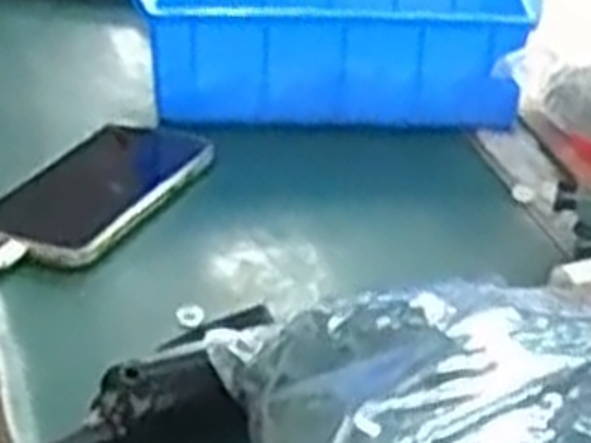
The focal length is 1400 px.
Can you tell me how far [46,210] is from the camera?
29.80 inches

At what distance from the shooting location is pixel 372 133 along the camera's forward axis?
34.64 inches

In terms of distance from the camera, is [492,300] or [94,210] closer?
[492,300]

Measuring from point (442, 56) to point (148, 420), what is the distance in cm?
35.9

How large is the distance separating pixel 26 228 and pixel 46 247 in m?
0.037

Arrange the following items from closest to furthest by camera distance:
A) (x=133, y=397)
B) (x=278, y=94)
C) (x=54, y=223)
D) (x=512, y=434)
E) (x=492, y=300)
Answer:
(x=512, y=434) → (x=492, y=300) → (x=133, y=397) → (x=54, y=223) → (x=278, y=94)

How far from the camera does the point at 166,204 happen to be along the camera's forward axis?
30.90 inches

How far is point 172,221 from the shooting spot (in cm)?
77.8

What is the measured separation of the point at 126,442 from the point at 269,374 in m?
0.072

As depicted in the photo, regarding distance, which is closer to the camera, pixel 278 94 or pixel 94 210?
pixel 94 210

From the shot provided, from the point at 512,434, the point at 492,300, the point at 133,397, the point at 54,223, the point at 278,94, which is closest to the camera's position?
the point at 512,434

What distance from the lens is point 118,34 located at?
3.516ft

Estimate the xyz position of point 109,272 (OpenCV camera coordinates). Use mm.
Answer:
(-95, 26, 729)

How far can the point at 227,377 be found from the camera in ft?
1.936

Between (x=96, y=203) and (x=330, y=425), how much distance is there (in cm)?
31.0

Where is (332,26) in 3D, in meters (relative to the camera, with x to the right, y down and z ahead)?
(0.022, -0.117, 0.837)

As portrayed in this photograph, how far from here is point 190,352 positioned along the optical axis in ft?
1.933

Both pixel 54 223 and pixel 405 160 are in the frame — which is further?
pixel 405 160

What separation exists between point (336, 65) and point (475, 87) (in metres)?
0.089

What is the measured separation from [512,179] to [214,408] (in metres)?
0.291

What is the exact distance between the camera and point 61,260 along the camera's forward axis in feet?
2.339

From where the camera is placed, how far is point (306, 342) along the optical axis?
558mm

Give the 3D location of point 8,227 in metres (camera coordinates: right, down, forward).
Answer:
(-0.150, 0.003, 0.746)
